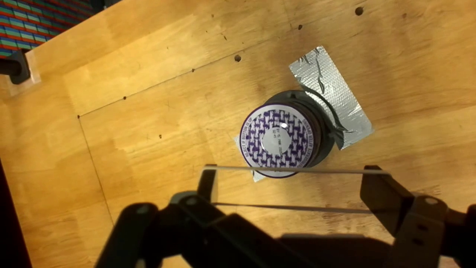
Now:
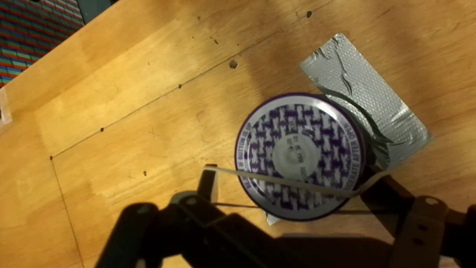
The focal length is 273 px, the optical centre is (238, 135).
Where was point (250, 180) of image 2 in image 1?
[248, 152]
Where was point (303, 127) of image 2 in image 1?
[283, 124]
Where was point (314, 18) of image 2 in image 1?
[303, 30]
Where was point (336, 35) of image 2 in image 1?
[318, 47]
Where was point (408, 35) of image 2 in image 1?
[369, 54]
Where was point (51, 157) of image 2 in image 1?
[78, 116]
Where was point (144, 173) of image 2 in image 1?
[159, 136]
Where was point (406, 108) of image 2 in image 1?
[359, 108]
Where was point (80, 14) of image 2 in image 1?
out of view
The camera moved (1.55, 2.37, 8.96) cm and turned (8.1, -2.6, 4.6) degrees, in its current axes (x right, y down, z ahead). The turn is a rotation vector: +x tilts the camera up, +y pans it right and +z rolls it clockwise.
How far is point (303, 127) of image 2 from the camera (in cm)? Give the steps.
In image 1: (283, 124)
Lens distortion: small
Corrected for the turn = (283, 124) rotated by (-8.1, 2.6, -4.6) degrees = (297, 159)
Shift in y = 159 - 127 = 32 px
Pixels from centre = 159 - 135 = 24 px
Depth = (focal length * move down - pixels from centre * move ahead) / shift = (273 * 2.37 - 24 * 8.96) / 32 = (647.01 - 215.04) / 32 = 431.97 / 32 = 13.5 cm
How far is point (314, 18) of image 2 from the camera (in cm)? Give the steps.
In image 1: (303, 30)
Lens distortion: small
Corrected for the turn = (303, 30) rotated by (-8.1, 2.6, -4.6) degrees = (306, 66)
Shift in y = 66 - 18 = 48 px
Pixels from centre = 66 - 135 = -69 px
Depth = (focal length * move down - pixels from centre * move ahead) / shift = (273 * 2.37 - (-69) * 8.96) / 48 = (647.01 - (-618.24)) / 48 = 1265.25 / 48 = 26.4 cm
